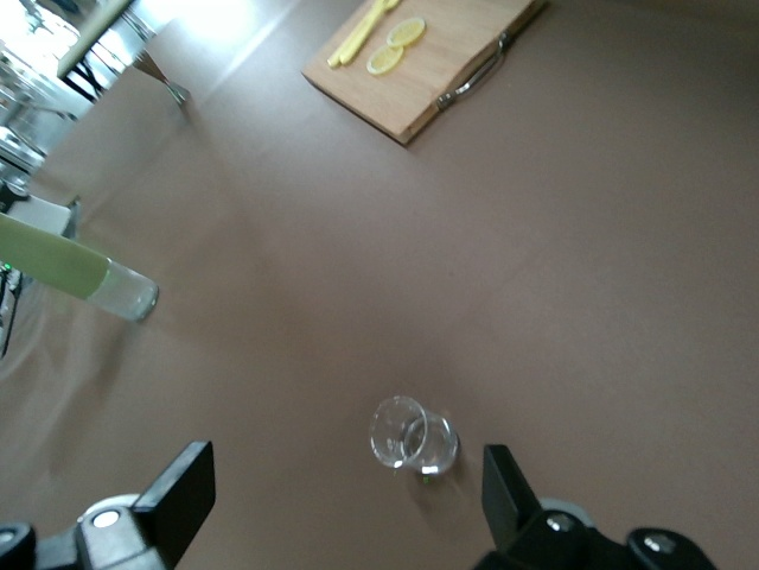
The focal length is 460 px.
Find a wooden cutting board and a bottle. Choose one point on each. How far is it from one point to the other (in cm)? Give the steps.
Wooden cutting board: at (396, 101), depth ≈ 58.1 cm
Bottle: at (53, 260), depth ≈ 61.1 cm
Gap across the image ≈ 50.1 cm
Depth gap = 61.1 - 58.1 = 3.0 cm
Straight-line distance = √(gap across the image² + depth gap²) = √(50.1² + 3.0²) = 50.2 cm
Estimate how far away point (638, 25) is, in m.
0.453
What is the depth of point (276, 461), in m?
0.448
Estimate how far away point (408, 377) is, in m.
0.412
